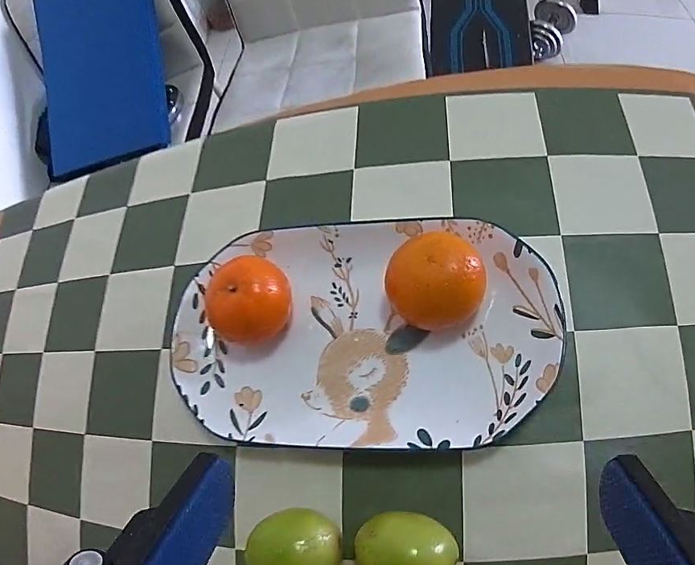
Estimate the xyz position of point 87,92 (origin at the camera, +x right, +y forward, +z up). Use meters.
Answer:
(-0.551, 0.880, 0.398)

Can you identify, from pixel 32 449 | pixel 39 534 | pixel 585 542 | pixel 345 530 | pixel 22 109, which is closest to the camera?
pixel 585 542

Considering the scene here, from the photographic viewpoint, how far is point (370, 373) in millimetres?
330

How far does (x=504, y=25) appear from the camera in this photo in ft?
4.108

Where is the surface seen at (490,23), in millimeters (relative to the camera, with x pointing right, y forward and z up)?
(388, 1264, 764)

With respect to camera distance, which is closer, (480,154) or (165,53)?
(480,154)

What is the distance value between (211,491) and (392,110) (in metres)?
0.393

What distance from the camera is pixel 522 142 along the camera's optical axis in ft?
1.261

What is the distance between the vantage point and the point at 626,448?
27.1 cm

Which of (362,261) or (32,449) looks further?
(32,449)

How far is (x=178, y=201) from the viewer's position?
0.453 m

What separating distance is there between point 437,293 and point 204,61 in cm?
99.9

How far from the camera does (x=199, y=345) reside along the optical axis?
1.193ft

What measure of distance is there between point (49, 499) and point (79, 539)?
53 millimetres

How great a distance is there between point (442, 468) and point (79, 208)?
0.461m

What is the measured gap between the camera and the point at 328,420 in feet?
1.042

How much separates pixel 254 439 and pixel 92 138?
86.8cm

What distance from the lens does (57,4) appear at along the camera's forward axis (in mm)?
802

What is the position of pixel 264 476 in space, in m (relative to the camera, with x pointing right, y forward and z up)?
(-0.061, 0.327, -0.134)

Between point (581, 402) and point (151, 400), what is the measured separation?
32.5cm

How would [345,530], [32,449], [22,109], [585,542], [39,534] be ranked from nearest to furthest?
1. [585,542]
2. [345,530]
3. [39,534]
4. [32,449]
5. [22,109]

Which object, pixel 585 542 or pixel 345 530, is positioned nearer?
pixel 585 542

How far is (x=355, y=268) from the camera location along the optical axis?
363 mm
